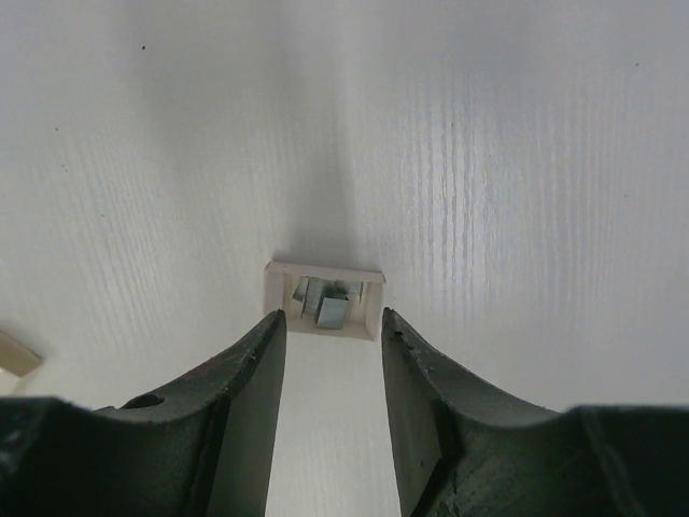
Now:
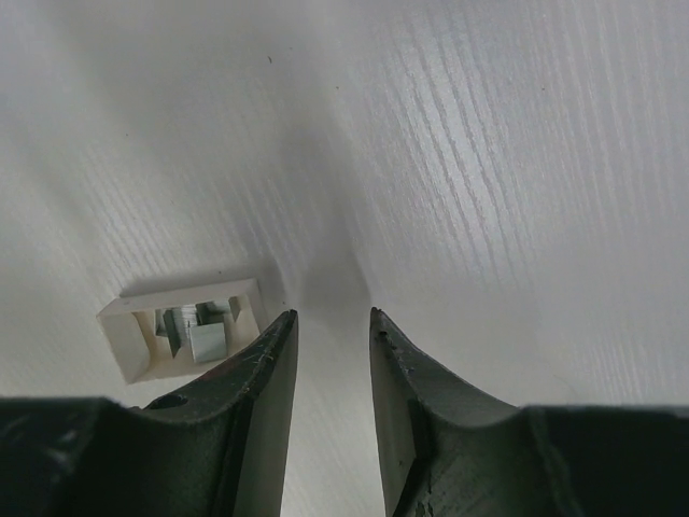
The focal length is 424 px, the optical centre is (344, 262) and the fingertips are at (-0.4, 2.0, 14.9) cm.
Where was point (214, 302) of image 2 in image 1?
[345, 283]
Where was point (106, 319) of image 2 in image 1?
[266, 274]
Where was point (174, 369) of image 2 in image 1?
[301, 328]
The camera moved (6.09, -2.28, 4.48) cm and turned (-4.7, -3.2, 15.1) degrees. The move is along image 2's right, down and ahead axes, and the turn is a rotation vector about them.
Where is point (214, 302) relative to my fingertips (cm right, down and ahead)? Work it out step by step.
Match in image 1: (345, 283)
Lens distortion: small
With the camera's turn undone = (345, 283) rotated by (4.7, 3.2, -15.1) degrees = (369, 245)
Shift in x = 369 - 214 = 155 px
Pixels from centre = 369 - 344 = 25 px
Depth = (focal length * move right - pixels from centre * move ahead) / shift = (424 * 6.09 - 25 * 4.48) / 155 = (2582.16 - 112) / 155 = 2470.16 / 155 = 15.9 cm
Right of the camera = (x - centre x) * depth / focal length = (214 - 344) * 15.9 / 424 = -4.9 cm
Down from the camera = (y - centre y) * depth / focal length = (302 - 262) * 15.9 / 424 = 1.5 cm
From the fingertips = (right, down, depth) - fingertips = (-4.9, 1.5, 15.9) - (-0.4, 2.0, 14.9) = (-4.5, -0.5, 1.0) cm
Between the fingers? maybe
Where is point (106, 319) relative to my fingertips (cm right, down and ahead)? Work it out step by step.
Match in image 1: (266, 274)
Lens distortion: small
With the camera's turn undone = (266, 274) rotated by (4.7, 3.2, -15.1) degrees = (291, 256)
Shift in x = 291 - 106 = 185 px
Pixels from centre = 291 - 344 = -53 px
Depth = (focal length * move right - pixels from centre * move ahead) / shift = (424 * 6.09 - (-53) * 4.48) / 185 = (2582.16 - (-237.44)) / 185 = 2819.6 / 185 = 15.2 cm
Right of the camera: about -8.7 cm
Down from the camera: about 2.1 cm
From the fingertips = (right, down, depth) - fingertips = (-8.7, 2.1, 15.2) - (-0.4, 2.0, 14.9) = (-8.3, 0.1, 0.3) cm
Between the fingers? no
